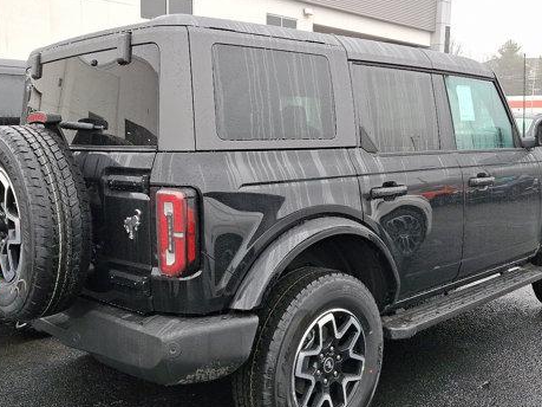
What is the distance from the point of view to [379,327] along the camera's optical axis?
3.14 metres

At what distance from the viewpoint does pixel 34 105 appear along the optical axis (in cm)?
351

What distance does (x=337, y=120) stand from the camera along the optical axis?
3162 mm

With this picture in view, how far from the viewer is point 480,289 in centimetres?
412

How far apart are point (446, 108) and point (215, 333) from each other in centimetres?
219

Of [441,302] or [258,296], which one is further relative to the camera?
[441,302]

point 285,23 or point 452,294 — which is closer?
point 452,294

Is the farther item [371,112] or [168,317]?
[371,112]

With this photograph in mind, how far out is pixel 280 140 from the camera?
2.88 m

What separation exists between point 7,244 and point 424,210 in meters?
2.17

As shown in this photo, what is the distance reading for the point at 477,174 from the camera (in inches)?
153

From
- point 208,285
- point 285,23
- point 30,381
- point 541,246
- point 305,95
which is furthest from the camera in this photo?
point 285,23

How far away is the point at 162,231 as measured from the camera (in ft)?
8.29

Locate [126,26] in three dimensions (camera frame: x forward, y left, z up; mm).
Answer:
(2857, 657, 804)

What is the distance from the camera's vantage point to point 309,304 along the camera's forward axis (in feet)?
9.09

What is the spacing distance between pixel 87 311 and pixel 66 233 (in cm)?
43

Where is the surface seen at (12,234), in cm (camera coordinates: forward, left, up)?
(276, 115, -14)

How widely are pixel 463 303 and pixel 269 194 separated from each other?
68.2 inches

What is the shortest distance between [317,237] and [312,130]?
0.55 m

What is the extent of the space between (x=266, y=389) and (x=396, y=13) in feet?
83.7

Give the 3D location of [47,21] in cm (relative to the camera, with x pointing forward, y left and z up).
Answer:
(1379, 491, 399)

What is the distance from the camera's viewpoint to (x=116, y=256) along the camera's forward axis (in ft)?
9.02

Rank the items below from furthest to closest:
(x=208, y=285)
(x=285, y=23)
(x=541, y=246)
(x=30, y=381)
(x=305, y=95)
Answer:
(x=285, y=23), (x=541, y=246), (x=30, y=381), (x=305, y=95), (x=208, y=285)
